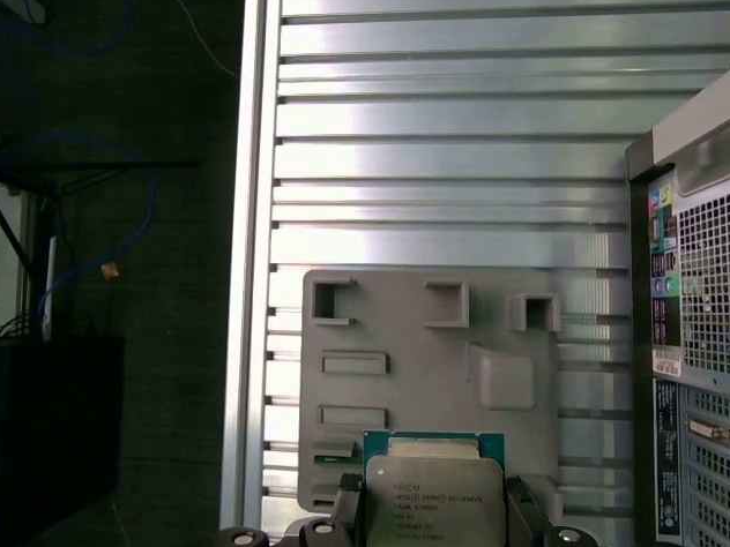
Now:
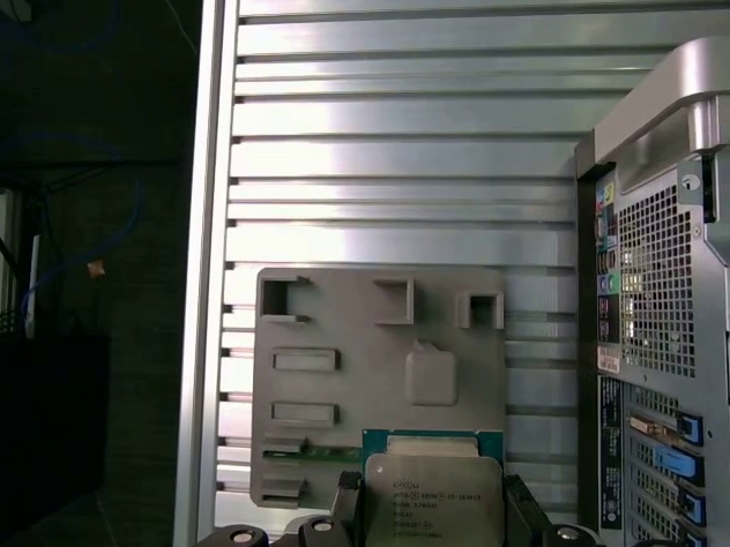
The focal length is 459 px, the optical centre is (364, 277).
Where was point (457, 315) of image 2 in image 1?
[509, 318]
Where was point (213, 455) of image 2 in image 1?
[258, 460]
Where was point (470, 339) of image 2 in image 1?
[518, 342]
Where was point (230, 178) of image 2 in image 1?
[274, 179]
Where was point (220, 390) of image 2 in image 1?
[265, 394]
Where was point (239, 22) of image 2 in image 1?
[282, 22]
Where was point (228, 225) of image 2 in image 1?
[272, 227]
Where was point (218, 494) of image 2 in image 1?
[264, 499]
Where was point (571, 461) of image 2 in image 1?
[626, 465]
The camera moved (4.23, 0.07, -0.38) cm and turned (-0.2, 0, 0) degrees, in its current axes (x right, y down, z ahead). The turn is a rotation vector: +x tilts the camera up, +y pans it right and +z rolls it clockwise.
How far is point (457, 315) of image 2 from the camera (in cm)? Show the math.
Match in image 1: (509, 318)
Lens distortion: small
Corrected for the turn = (509, 318) rotated by (0.2, 0, 0) degrees = (509, 316)
Shift in x = 509 - 457 = 52 px
Pixels from centre = 509 - 364 = 145 px
Depth = (focal length · move right - pixels from centre · move ahead) / shift = (459 · 4.23 - 145 · (-0.38)) / 52 = (1941.57 - (-55.1)) / 52 = 1996.67 / 52 = 38.4 cm
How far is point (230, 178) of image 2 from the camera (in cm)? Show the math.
Match in image 1: (274, 179)
Lens distortion: small
Corrected for the turn = (274, 179) rotated by (0.2, 0, 0) degrees = (274, 177)
Shift in x = 274 - 230 = 44 px
Pixels from centre = 274 - 364 = -90 px
Depth = (focal length · move right - pixels from centre · move ahead) / shift = (459 · 4.23 - (-90) · (-0.38)) / 44 = (1941.57 - 34.2) / 44 = 1907.37 / 44 = 43.3 cm
